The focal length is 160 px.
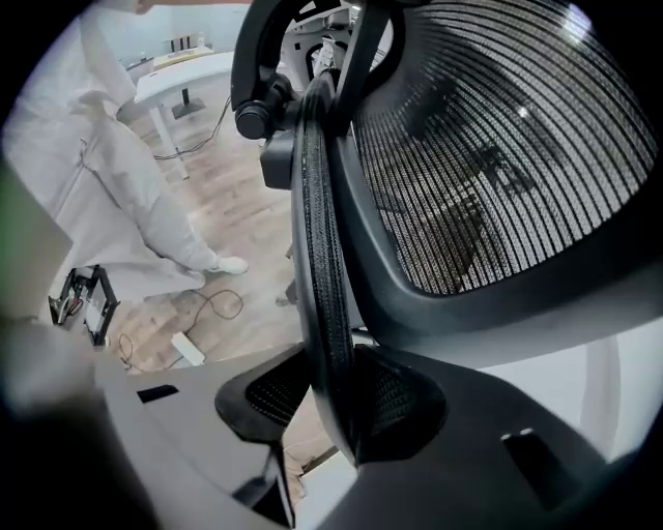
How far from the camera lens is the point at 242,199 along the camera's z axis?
975 mm

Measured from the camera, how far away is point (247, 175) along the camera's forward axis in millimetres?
1017

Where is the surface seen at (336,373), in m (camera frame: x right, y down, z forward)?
(0.002, 0.057, 0.073)

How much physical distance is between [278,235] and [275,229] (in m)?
0.051

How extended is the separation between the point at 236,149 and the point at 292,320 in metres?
1.450

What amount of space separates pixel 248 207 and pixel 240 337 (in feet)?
2.815

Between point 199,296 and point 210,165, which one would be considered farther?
point 210,165

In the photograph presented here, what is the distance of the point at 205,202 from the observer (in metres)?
0.875

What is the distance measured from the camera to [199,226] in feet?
2.749

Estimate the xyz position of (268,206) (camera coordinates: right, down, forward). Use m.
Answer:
(-0.454, -0.425, 1.032)

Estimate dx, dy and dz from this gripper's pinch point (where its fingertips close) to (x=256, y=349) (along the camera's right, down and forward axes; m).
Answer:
(-0.452, 0.452, 0.718)

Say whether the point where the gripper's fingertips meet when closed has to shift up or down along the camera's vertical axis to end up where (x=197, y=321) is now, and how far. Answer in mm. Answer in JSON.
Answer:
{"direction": "down", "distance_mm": 279}

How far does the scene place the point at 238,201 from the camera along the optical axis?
962 millimetres

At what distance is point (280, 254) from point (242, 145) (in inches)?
41.91

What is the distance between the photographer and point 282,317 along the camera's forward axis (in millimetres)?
921

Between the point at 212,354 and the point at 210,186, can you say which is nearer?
the point at 212,354

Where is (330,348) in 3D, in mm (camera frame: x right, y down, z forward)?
(-1, 42, 74)

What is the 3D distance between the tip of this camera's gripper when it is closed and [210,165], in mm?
1520

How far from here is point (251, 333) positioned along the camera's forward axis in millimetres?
836

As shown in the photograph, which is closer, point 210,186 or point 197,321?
point 197,321

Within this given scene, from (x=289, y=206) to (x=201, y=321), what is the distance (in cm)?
96.2

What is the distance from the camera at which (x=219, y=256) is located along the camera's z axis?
850 mm

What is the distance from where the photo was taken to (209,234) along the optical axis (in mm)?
856

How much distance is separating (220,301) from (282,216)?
2.269ft
